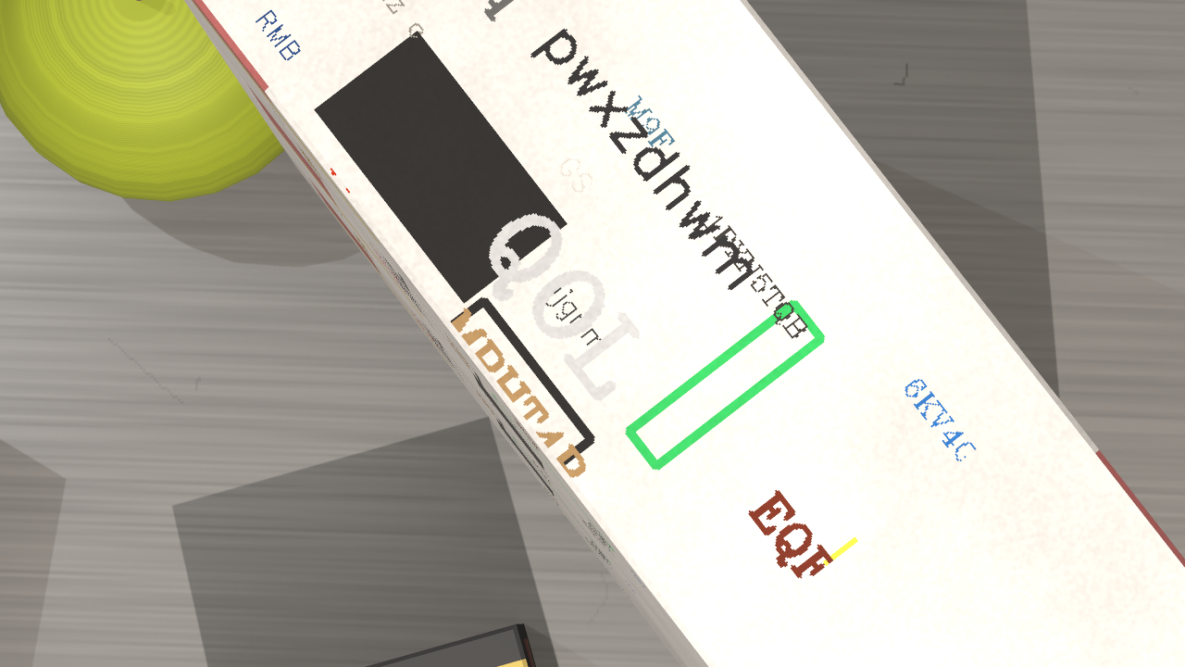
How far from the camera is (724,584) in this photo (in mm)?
466

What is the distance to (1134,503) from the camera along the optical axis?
1.531ft

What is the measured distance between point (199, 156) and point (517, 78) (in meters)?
0.246

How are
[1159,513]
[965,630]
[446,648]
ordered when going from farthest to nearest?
[1159,513] → [446,648] → [965,630]

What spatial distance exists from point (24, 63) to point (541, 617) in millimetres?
156

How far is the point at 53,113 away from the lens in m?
0.705

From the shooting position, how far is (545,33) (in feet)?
1.547

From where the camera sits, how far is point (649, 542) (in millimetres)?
466

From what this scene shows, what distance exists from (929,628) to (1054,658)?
0.053ft

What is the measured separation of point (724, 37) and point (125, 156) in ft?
0.848

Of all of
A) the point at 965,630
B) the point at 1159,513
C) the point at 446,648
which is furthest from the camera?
the point at 1159,513

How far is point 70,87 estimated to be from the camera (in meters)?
0.700

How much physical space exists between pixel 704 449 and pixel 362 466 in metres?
0.293

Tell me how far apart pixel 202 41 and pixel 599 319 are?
0.246 metres

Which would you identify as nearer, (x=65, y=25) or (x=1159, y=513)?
(x=65, y=25)

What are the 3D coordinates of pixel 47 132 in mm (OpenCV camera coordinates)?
(-106, -39, 710)

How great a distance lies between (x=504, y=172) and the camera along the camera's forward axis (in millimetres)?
470

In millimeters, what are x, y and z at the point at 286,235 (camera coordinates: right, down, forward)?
(-64, -20, 757)

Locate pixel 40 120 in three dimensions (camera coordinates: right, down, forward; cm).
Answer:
(-10.7, -4.1, 70.8)

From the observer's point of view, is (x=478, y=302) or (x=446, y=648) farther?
(x=446, y=648)

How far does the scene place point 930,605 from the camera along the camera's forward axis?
46.6 centimetres

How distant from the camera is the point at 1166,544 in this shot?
46.6cm
